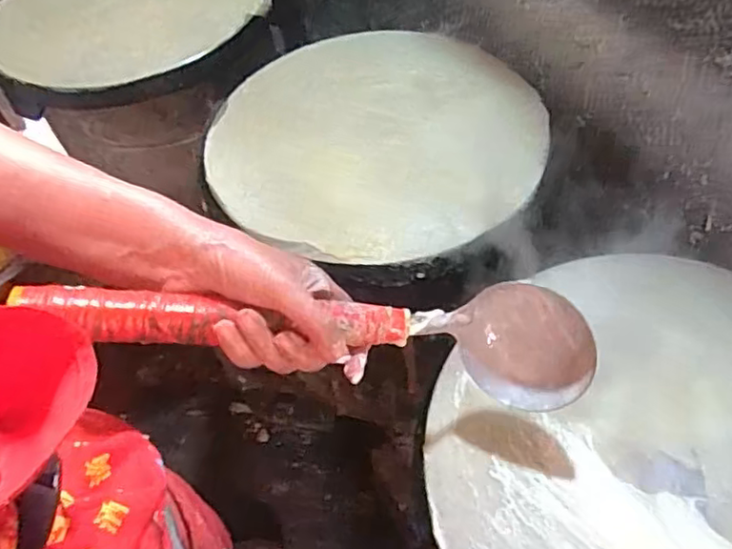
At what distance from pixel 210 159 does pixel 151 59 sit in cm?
24.6

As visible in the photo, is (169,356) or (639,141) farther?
(169,356)

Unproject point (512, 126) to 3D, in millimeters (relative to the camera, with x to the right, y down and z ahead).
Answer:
(167, -169, 702)

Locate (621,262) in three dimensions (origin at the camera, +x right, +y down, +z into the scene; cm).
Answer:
(24.7, -1.1, 58.6)

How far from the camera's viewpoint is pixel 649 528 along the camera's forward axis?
433 millimetres

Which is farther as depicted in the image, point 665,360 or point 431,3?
point 431,3

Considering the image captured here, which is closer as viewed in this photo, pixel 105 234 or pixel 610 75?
pixel 105 234

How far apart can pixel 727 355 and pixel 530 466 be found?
0.204 metres

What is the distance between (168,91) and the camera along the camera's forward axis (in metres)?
0.838

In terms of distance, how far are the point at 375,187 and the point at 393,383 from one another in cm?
29.7

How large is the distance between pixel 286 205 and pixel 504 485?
0.355 meters

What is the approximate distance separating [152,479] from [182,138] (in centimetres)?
62.4

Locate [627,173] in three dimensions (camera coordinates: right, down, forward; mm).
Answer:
(364, -140, 844)

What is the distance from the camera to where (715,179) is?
73.7cm

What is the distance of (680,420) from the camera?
0.477 m

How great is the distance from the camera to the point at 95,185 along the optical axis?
0.377 m

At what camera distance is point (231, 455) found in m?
1.458

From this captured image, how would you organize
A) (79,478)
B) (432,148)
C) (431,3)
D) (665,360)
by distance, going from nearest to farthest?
(79,478) < (665,360) < (432,148) < (431,3)

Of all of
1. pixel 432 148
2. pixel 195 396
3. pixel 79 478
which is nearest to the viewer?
pixel 79 478

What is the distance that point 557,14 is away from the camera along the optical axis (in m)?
0.851

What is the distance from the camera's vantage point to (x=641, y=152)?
2.656 ft

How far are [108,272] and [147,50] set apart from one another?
1.945 feet

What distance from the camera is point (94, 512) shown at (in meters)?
0.326
